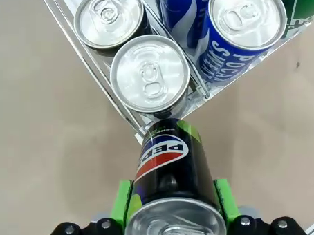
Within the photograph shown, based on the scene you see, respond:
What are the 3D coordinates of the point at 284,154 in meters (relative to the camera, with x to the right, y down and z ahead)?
(0.153, 0.046, 0.271)

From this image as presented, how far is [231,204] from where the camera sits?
4.65 inches

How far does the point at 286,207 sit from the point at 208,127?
14.4cm

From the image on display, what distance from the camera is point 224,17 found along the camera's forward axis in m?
0.140

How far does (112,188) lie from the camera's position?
0.290 metres

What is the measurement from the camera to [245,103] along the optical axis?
0.277 metres

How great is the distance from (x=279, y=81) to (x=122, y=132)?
0.198m

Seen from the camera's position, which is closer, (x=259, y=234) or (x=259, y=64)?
(x=259, y=234)

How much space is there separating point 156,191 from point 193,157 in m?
0.039

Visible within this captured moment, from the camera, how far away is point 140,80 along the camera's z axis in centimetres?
16.1

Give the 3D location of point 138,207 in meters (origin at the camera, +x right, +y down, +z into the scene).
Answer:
(-0.009, 0.041, 0.108)

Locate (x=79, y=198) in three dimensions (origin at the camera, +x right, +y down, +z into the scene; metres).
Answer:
(-0.098, 0.102, 0.293)

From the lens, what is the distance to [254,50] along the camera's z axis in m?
0.139

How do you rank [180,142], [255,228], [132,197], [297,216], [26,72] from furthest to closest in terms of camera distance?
[26,72], [297,216], [180,142], [132,197], [255,228]

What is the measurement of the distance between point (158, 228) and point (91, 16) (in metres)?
0.147

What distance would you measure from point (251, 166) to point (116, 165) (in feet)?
0.523

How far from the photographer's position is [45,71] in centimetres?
30.2

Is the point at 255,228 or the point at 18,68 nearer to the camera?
the point at 255,228

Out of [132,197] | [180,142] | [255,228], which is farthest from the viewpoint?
[180,142]

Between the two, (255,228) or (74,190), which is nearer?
(255,228)

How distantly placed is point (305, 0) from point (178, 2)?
9.7 cm

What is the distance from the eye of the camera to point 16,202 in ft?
0.993

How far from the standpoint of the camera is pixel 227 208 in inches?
4.53
